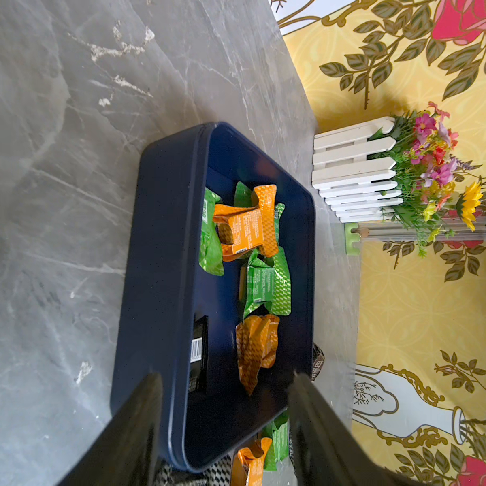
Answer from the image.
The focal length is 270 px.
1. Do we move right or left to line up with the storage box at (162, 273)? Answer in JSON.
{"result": "left"}
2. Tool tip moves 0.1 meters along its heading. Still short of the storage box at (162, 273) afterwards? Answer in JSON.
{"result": false}
